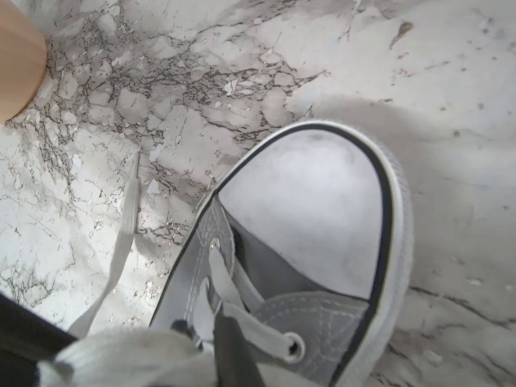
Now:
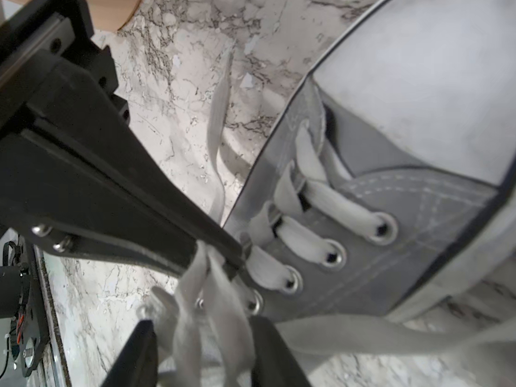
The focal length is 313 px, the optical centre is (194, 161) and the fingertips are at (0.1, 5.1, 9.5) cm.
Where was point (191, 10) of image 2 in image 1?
[93, 112]
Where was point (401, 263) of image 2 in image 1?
[311, 377]
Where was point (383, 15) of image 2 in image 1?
[270, 155]
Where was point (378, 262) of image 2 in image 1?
[293, 380]
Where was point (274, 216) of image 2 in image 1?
[196, 341]
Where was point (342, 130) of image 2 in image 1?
[249, 252]
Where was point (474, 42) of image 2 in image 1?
[336, 188]
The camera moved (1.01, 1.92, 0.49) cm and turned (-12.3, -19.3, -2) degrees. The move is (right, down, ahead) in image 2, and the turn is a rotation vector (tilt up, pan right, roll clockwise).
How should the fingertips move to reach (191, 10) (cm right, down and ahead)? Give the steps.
Same point in image 1: (93, 112)
Lens distortion: small, but non-square pixels can throw off triangulation
Depth by eye: about 26.2 cm
Right of the camera: about -0.2 cm
Down from the camera: about -11.9 cm
From the fingertips = (right, down, depth) - fingertips = (-0.2, -11.9, 26.2) - (0.1, 5.1, 9.5) = (-0.3, -17.0, 16.7) cm
Is that point where the fingertips would close? no
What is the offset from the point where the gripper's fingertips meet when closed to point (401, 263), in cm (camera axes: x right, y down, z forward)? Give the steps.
Same point in image 1: (311, 377)
Lens distortion: small, but non-square pixels can throw off triangulation
Depth by eye: about 9.3 cm
Right of the camera: about 6.2 cm
Down from the camera: about 2.8 cm
From the fingertips = (right, down, depth) - fingertips = (6.2, 2.8, 9.3) - (0.1, 5.1, 9.5) = (6.1, -2.3, -0.2) cm
Is that point where the fingertips would close? no
